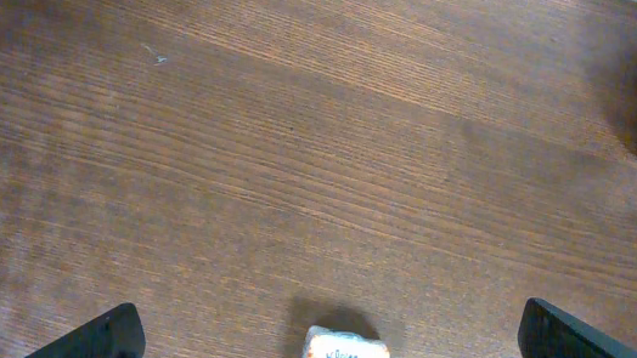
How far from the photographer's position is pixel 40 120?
0.271 metres

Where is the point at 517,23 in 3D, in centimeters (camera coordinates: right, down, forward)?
(16.3, -12.8, 31.8)

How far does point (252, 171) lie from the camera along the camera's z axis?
27.9 centimetres

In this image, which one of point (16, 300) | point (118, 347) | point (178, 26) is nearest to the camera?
point (118, 347)

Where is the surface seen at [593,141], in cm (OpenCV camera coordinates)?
(22.2, -3.0, 30.8)

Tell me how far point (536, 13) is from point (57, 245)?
1.310 ft

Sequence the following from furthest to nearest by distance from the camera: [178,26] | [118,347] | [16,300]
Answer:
[178,26], [16,300], [118,347]

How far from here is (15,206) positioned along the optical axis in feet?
0.857

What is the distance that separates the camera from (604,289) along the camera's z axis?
0.289m

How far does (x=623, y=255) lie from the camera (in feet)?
0.968

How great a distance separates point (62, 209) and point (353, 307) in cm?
20.4

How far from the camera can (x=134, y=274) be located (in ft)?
0.857

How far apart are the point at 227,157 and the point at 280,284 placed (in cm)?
9.5

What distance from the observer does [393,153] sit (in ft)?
0.953

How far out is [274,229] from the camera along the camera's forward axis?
274 mm

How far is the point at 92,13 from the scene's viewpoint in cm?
28.7

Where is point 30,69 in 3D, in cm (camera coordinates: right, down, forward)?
(-19.6, -7.5, 27.6)

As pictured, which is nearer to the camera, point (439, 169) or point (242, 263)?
point (242, 263)

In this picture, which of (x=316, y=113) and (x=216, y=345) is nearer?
(x=216, y=345)

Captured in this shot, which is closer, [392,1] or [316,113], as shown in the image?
[316,113]

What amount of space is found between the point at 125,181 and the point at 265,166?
94mm

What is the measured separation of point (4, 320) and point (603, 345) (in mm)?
313

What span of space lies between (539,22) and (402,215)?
0.202m
